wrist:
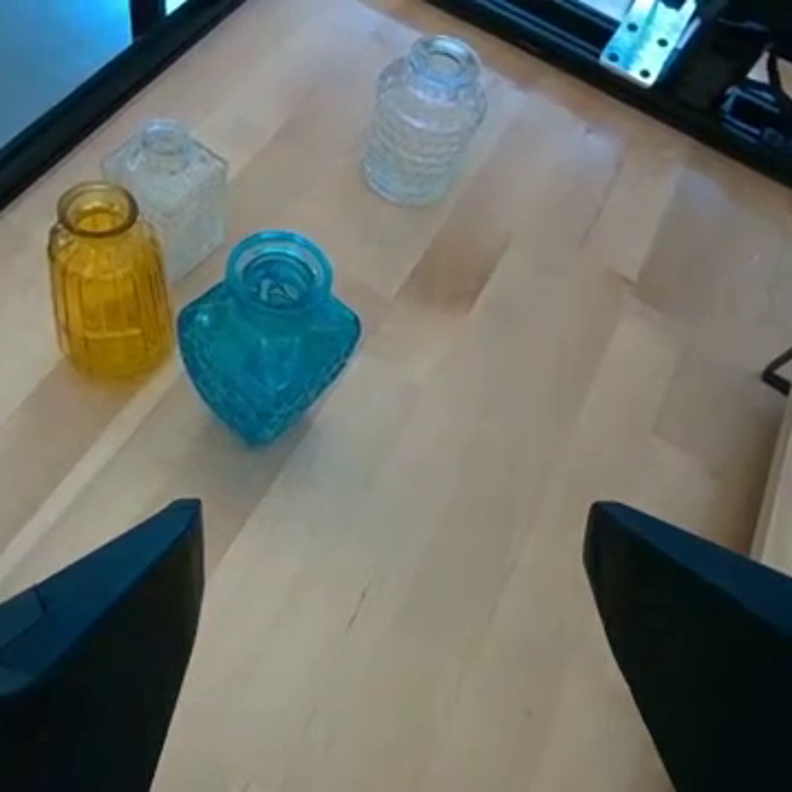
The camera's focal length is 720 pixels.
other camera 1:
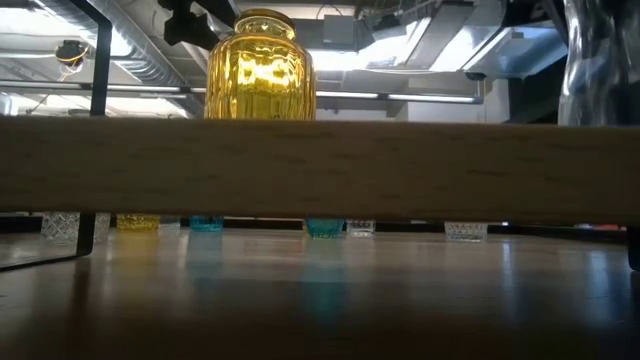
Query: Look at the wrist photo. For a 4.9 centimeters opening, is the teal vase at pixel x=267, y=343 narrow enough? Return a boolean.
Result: False
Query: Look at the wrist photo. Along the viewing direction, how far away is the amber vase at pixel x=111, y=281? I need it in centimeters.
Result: About 35.1 centimeters
